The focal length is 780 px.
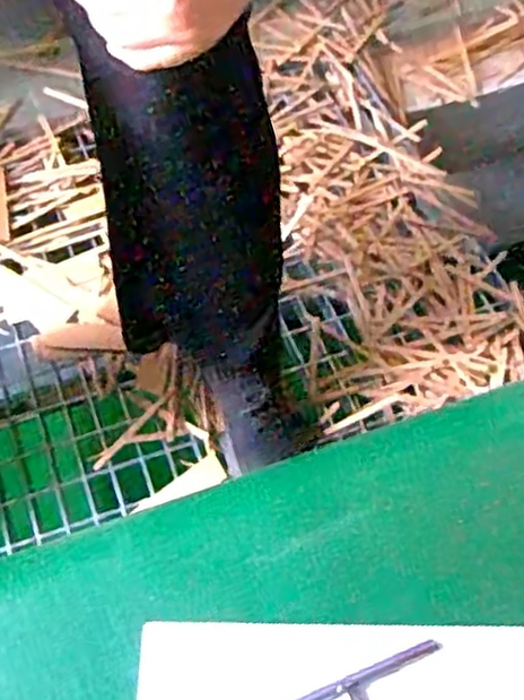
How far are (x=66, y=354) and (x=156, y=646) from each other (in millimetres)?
591

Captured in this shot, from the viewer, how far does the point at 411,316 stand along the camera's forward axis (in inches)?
42.24

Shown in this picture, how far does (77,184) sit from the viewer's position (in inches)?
48.29

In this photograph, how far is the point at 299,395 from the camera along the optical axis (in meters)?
1.005

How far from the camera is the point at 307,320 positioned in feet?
3.537

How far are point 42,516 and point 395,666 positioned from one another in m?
0.543

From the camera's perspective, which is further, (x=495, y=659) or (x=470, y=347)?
(x=470, y=347)

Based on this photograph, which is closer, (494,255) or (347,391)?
(347,391)

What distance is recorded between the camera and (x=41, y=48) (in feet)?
4.461

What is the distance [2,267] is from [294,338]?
1.383 feet

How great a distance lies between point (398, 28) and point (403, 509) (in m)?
0.871

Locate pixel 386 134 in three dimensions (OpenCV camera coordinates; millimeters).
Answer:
(203, -349, 1292)

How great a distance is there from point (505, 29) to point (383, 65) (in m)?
0.255

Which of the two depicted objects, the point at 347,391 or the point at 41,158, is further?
the point at 41,158

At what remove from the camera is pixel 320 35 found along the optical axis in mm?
1415

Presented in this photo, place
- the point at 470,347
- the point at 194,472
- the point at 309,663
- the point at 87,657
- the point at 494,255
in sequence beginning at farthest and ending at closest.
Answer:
1. the point at 494,255
2. the point at 470,347
3. the point at 194,472
4. the point at 87,657
5. the point at 309,663

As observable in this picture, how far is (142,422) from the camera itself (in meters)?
0.992

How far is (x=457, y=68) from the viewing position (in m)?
1.422

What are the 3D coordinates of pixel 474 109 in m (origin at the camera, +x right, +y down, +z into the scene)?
(0.375, -0.421, 1.401)

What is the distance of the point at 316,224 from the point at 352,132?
219 millimetres

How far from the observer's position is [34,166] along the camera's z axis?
4.096ft

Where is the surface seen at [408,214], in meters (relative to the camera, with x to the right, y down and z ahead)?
(0.221, -0.204, 1.192)

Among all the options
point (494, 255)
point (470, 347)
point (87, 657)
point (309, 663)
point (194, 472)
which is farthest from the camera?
point (494, 255)
